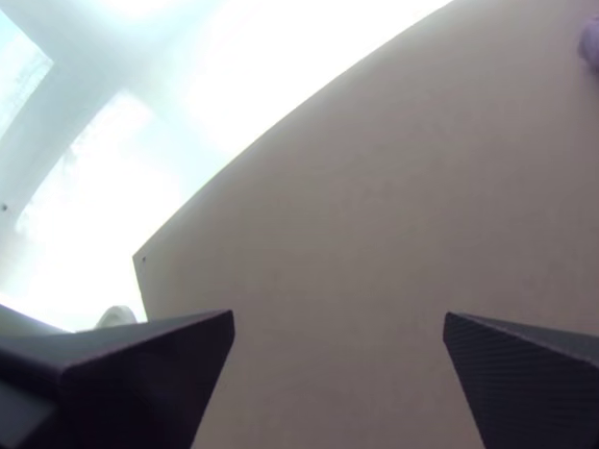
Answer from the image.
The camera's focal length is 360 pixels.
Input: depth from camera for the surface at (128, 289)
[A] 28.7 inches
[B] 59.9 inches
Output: A
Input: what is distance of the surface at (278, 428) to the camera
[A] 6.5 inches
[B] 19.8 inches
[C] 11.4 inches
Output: C
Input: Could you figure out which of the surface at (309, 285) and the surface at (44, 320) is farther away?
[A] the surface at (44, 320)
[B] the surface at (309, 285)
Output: A
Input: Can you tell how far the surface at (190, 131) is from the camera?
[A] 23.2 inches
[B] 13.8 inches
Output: A
